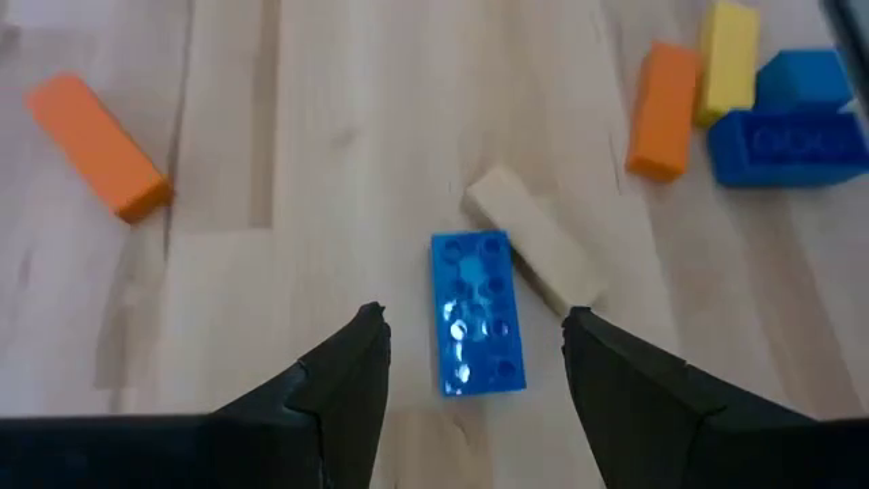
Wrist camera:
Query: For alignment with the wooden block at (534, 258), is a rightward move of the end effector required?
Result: yes
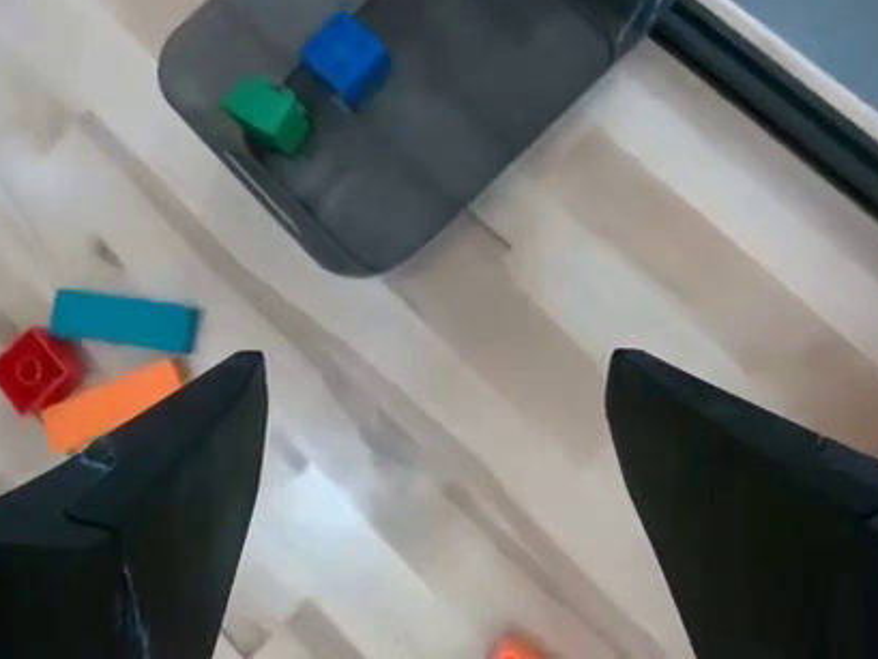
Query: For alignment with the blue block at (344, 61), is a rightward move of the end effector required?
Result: no
